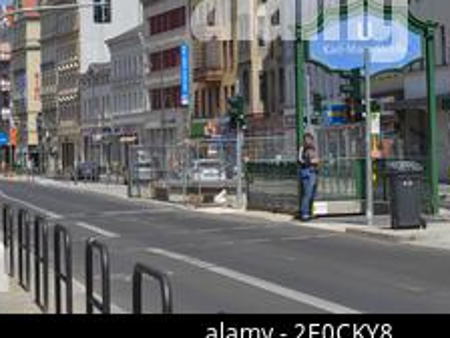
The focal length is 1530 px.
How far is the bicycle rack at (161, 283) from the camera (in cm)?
890.6
